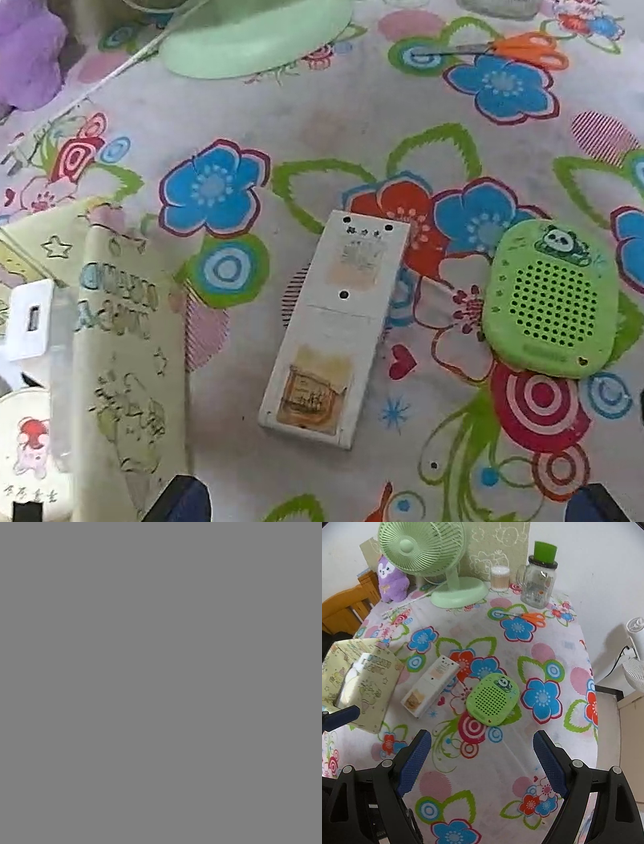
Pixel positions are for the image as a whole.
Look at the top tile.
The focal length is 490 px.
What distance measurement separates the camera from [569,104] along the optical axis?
325mm

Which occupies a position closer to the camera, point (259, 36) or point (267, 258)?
point (267, 258)

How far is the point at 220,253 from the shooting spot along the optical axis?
0.288 metres

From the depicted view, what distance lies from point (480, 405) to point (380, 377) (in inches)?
2.01

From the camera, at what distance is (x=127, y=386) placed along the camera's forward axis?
175 mm

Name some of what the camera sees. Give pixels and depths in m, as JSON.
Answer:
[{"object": "yellow-green fabric box", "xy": [124, 350], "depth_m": 0.180}, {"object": "flat green speaker", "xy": [557, 301], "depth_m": 0.236}]

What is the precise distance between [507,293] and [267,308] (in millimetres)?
127

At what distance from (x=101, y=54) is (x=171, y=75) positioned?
124mm

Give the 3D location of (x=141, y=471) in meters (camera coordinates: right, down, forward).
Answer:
(-0.071, 0.077, 0.167)

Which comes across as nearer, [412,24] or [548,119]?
[548,119]

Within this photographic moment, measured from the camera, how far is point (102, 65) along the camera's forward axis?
1.424 feet

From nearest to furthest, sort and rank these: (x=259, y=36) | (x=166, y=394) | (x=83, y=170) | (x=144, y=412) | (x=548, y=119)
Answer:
1. (x=144, y=412)
2. (x=166, y=394)
3. (x=548, y=119)
4. (x=83, y=170)
5. (x=259, y=36)

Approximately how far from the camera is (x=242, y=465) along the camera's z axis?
0.729 ft

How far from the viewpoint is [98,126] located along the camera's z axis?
0.378 meters

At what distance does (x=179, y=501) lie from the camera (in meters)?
0.099

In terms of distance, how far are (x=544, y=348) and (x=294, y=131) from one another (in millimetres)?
216

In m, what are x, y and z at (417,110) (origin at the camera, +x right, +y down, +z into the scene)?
(0.064, -0.108, 0.333)

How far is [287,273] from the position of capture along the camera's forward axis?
10.83 inches
